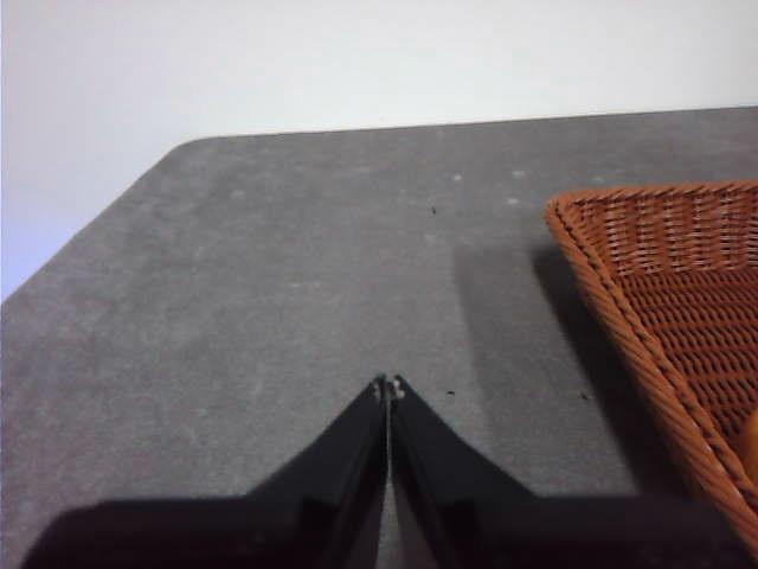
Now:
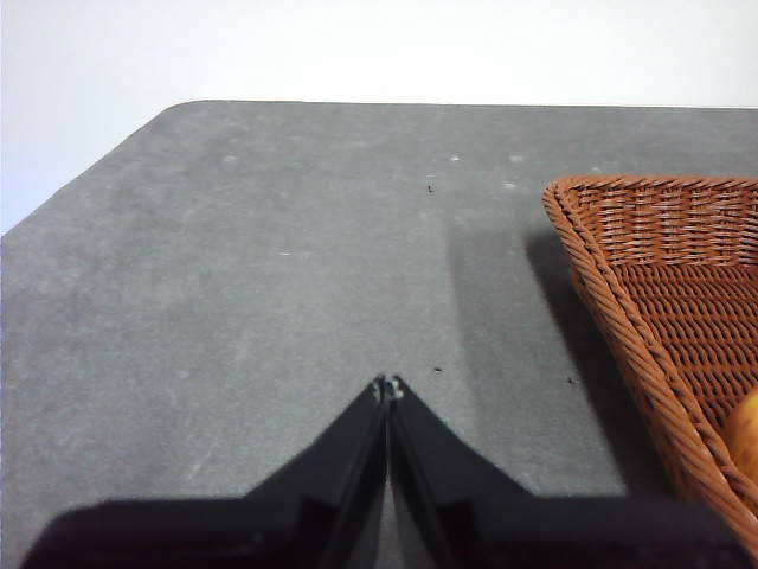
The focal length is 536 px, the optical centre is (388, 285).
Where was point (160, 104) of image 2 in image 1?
[168, 144]
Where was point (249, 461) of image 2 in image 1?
hidden
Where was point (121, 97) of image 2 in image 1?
[130, 140]
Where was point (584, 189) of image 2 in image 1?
[585, 203]
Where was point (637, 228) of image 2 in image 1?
[642, 237]
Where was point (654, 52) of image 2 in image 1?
[649, 59]
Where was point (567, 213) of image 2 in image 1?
[570, 229]
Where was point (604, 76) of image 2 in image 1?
[601, 85]
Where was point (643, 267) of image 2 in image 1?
[651, 276]
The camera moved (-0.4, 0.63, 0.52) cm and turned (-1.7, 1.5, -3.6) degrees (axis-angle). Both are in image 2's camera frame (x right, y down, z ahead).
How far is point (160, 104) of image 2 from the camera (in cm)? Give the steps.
In image 1: (168, 144)
Lens distortion: small
With the camera's turn undone = (168, 144) rotated by (1.7, -1.5, 3.6) degrees = (159, 111)
Disparity in y = 111 - 104 = 7 px, too small to triangulate
Depth: about 73.2 cm
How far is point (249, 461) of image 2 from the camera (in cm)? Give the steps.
In image 1: hidden, so can't triangulate
Depth: about 25.4 cm
